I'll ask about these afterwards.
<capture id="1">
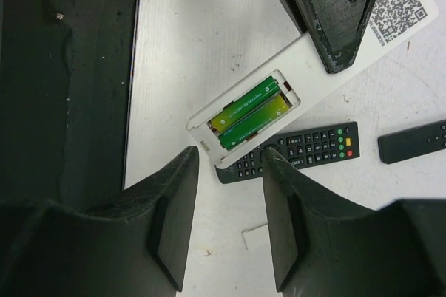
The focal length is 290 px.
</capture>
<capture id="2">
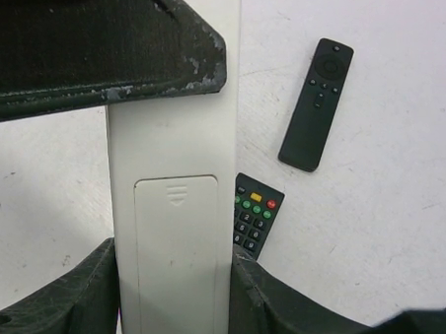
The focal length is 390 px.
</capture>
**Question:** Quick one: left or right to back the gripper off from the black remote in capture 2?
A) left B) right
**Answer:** A

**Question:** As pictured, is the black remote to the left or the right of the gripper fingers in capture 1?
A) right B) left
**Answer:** A

